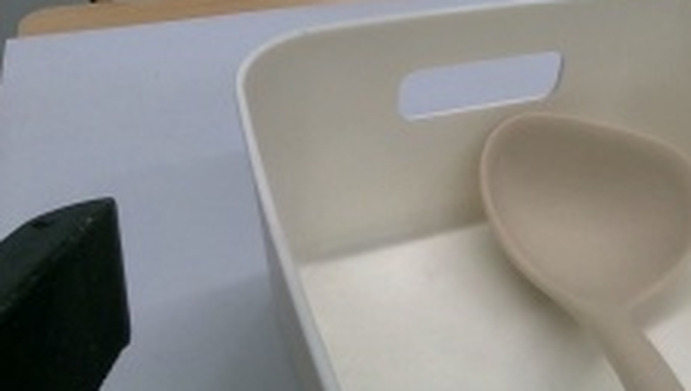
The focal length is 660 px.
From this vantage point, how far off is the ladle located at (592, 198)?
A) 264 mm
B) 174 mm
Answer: A
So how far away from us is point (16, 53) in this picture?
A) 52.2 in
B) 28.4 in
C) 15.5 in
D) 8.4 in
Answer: C
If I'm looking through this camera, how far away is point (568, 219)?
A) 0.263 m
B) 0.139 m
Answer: A
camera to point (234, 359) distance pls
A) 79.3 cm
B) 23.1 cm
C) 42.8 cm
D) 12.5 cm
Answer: B
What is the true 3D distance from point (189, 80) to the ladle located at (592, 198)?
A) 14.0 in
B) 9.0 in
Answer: B
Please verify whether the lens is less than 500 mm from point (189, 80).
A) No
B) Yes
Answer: B
